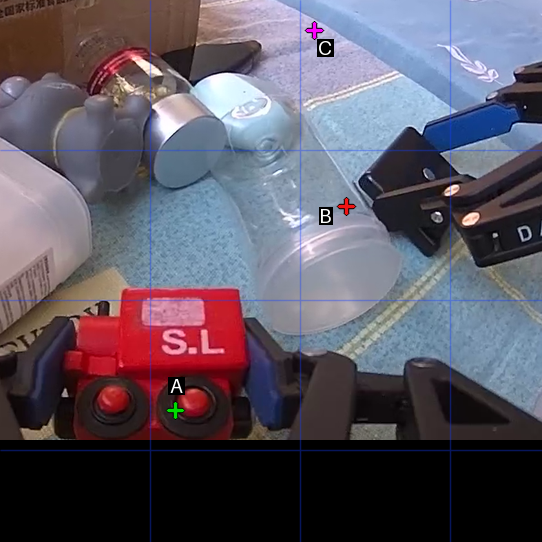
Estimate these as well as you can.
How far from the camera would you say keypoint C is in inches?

15.8 inches

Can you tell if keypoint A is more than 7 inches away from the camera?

no

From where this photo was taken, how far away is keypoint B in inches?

7.4 inches

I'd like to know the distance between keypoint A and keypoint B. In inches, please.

4.0 inches

